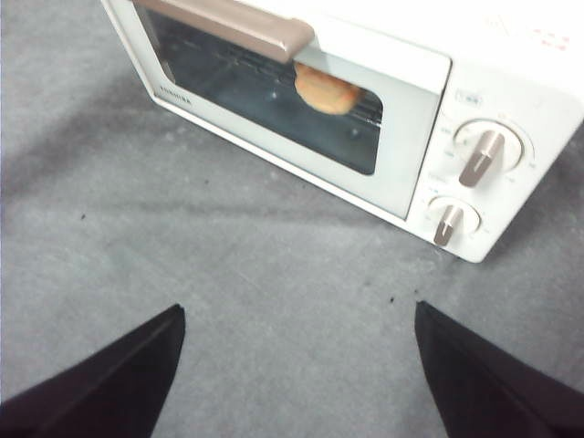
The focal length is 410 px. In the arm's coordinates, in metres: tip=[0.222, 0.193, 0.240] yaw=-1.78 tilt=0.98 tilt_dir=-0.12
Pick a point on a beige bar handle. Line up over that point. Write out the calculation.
Beige bar handle: at (275, 36)
Where the gripper would land: (335, 427)
Gap right in the image ≈ -0.018 m
Gap up in the image ≈ 0.166 m
Image right, in the arm's axes = (cos(yaw), sin(yaw)) = (cos(-1.78), sin(-1.78)) = (-0.208, -0.978)
Image up, in the arm's axes = (-sin(yaw), cos(yaw)) = (0.978, -0.208)
Move = gap right × image right + gap up × image up = -0.018 × (-0.208, -0.978) + 0.166 × (0.978, -0.208) = (0.166, -0.017) m
Target = tip + move = (0.222, 0.193) + (0.166, -0.017) = (0.388, 0.176) m
Length of the move = √(0.166² + (-0.017)²) = 0.167 m
Lined up to begin with (within 0.02 m)? 0.167 ≥ 0.02, so no
